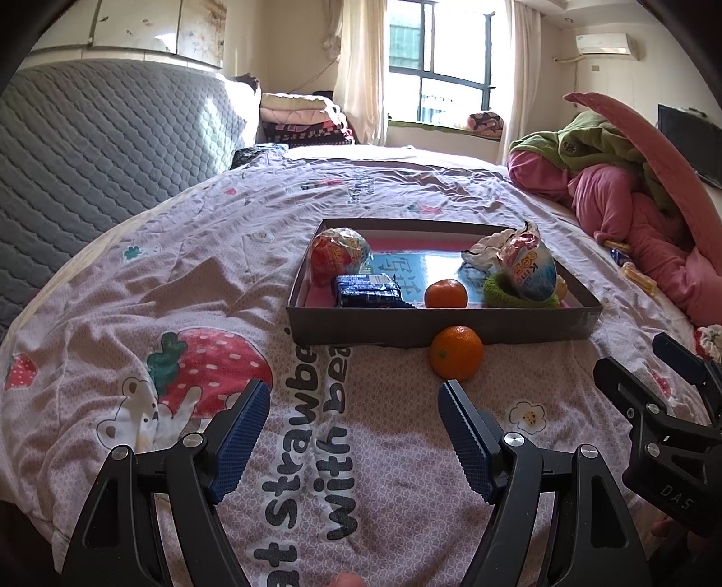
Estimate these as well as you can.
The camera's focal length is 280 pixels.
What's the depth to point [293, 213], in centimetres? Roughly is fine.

44 cm

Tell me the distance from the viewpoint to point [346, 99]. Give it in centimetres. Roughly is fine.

201 cm

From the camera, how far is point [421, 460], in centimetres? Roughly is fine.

14 cm

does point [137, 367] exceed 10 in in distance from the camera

no

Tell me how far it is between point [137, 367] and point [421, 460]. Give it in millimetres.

212 mm

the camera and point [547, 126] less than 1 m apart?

no

